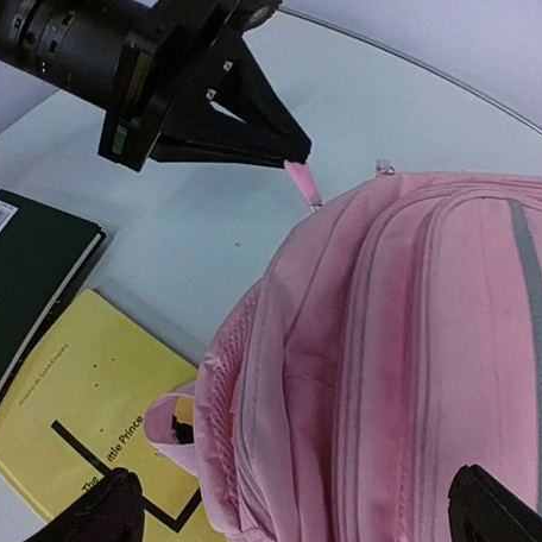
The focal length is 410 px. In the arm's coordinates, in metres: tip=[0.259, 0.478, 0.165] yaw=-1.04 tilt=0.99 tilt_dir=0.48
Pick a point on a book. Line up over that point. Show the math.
Book: pixel (14, 262)
Going straight down, the gripper lands at: (286, 496)
Gap right in the picture ≈ -0.222 m
Gap up in the picture ≈ 0.153 m
Picture right, in the arm's axes = (cos(yaw), sin(yaw)) = (cos(-1.04), sin(-1.04)) = (0.506, -0.862)
Picture up, in the arm's axes = (-sin(yaw), cos(yaw)) = (0.862, 0.506)
Move = gap right · picture right + gap up · picture up = -0.222 · (0.506, -0.862) + 0.153 · (0.862, 0.506) = (0.020, 0.269) m
New position = tip + move = (0.259, 0.478) + (0.020, 0.269) = (0.279, 0.747) m
Distance to move = √(0.020² + 0.269²) = 0.270 m
Lined up to begin with (within 0.02 m)? 0.270 ≥ 0.02, so no
